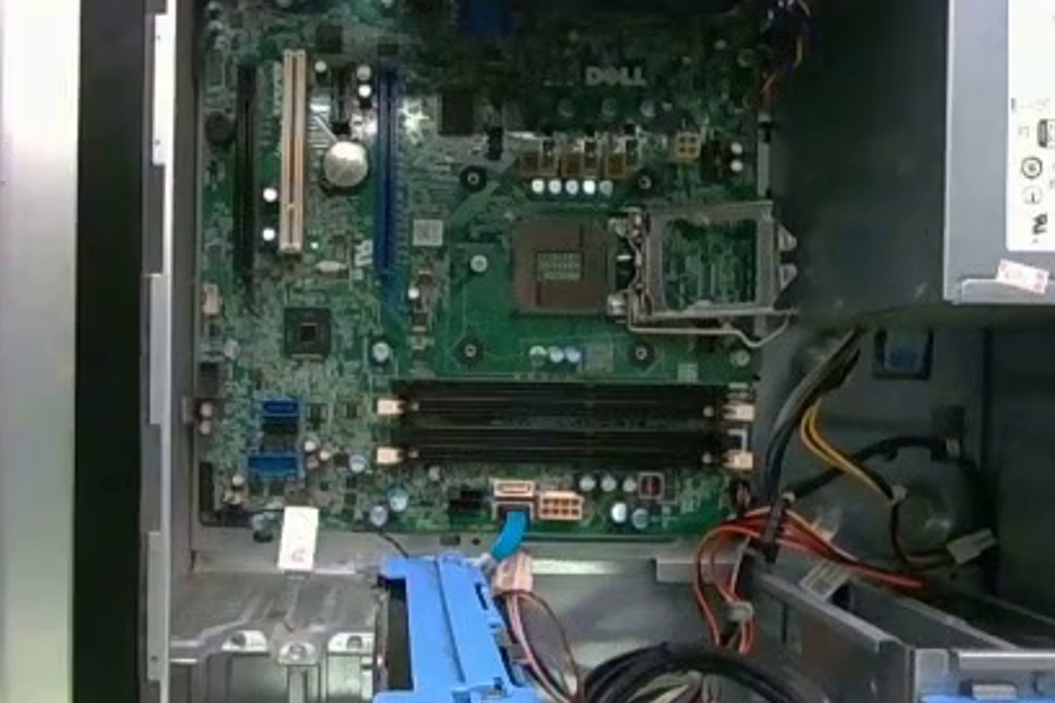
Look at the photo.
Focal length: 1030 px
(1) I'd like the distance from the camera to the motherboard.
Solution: Roughly 448 millimeters
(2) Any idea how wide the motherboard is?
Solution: Roughly 245 millimeters
